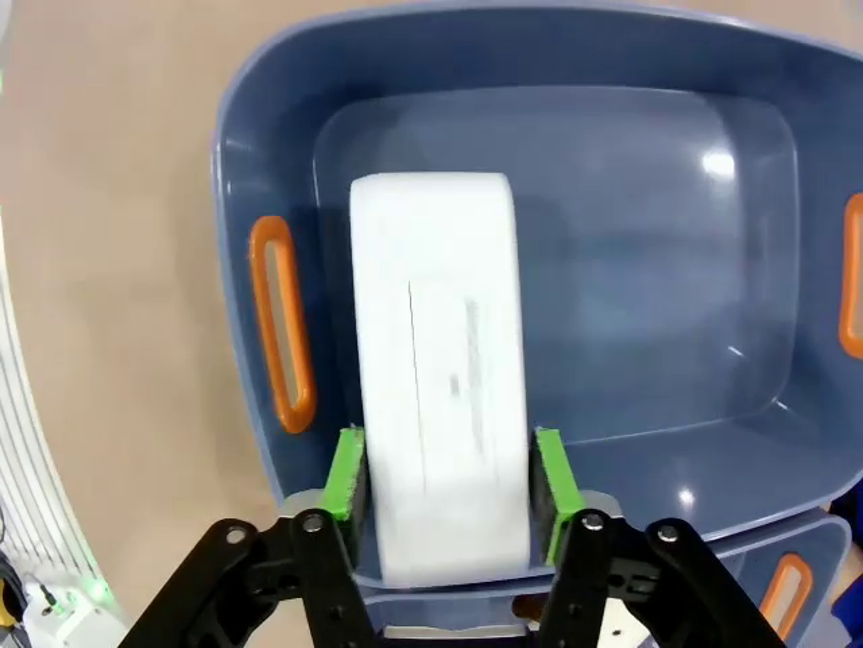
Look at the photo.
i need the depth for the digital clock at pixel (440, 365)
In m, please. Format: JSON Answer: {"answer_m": 0.131}
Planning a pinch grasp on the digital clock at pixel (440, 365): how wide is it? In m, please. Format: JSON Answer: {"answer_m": 0.045}
